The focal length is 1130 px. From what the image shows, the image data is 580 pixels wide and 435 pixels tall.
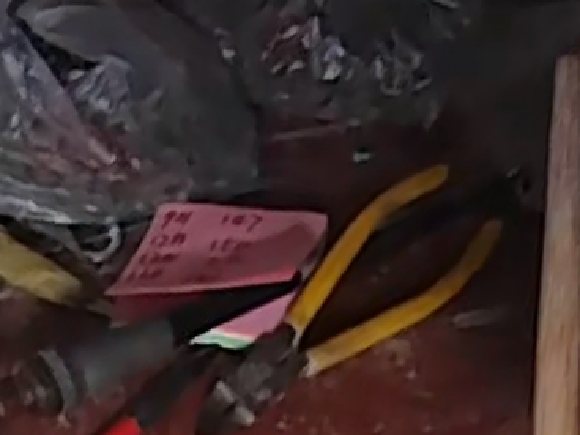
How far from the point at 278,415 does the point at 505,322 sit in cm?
10.1

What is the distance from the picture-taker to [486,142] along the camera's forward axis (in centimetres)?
57.3

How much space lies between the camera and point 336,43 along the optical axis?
0.529 meters

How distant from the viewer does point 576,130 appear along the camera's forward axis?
0.552ft

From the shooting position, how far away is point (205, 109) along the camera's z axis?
505mm

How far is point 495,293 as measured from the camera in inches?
18.18

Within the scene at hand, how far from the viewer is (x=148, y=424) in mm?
415

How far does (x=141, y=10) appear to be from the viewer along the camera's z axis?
1.806 feet

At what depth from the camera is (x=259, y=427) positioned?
411 millimetres

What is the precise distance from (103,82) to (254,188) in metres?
0.093

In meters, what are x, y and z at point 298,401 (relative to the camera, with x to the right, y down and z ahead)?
(0.003, 0.068, 0.420)

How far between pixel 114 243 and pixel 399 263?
5.03 inches

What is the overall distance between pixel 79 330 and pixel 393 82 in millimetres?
190

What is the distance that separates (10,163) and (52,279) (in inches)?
2.12

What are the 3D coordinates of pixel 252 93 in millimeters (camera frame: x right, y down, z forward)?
(-18, -60, 547)

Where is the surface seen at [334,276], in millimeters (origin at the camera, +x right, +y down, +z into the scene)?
(17, 23, 443)

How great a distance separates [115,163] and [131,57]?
0.163 ft

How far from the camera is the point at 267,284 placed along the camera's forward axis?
0.425 metres
